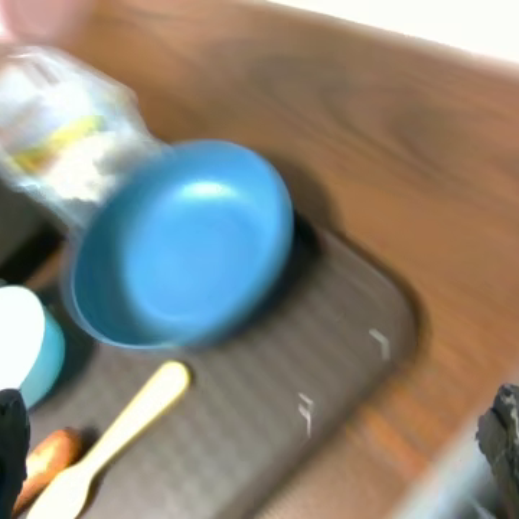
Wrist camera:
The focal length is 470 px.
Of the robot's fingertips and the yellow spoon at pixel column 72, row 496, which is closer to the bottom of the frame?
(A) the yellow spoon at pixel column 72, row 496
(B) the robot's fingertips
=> A
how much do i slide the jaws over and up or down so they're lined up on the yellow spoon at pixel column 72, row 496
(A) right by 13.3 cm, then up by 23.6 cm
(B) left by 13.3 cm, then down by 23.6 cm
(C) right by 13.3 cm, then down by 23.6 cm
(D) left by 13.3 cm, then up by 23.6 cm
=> B
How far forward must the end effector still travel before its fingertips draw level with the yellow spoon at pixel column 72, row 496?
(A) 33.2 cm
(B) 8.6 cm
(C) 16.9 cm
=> C
